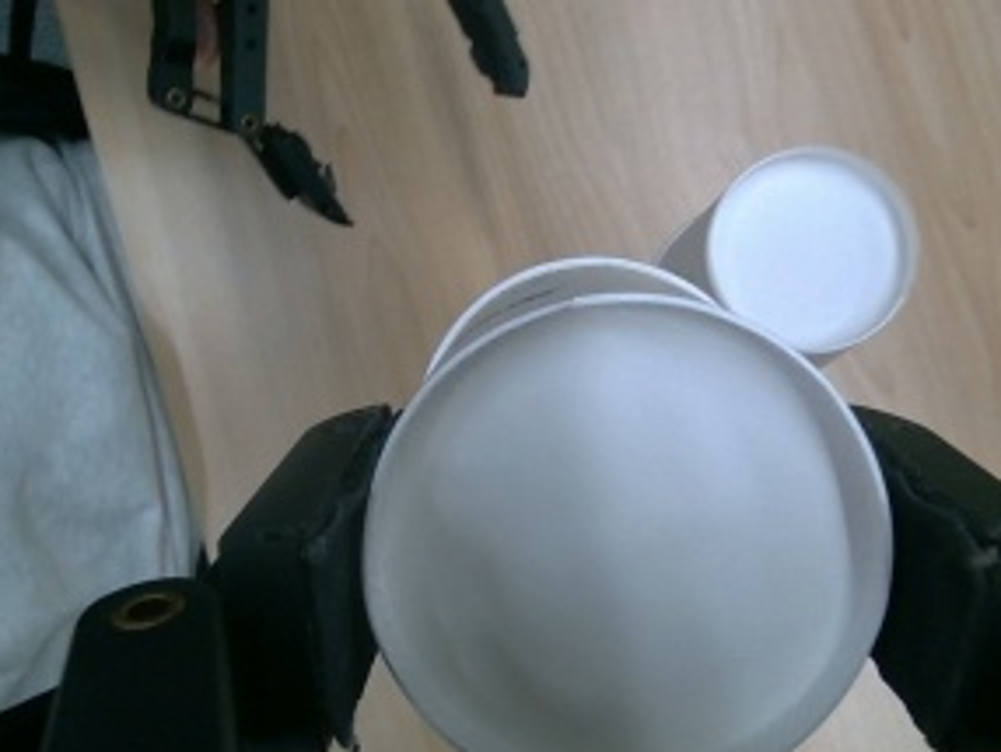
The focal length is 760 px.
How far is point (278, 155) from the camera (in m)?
0.26
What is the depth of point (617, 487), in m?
0.07
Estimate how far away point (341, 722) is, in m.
0.07
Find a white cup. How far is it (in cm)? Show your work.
Location: (799, 250)
Opposite edges: (728, 190), (901, 302)
Apparent span = √((901 - 728)² + (302 - 190)²) = 206 px
Real span ≈ 5.6 cm
Distance = focal length · real span / apparent span = 760 · 5.6 / 206 = 20.7 cm
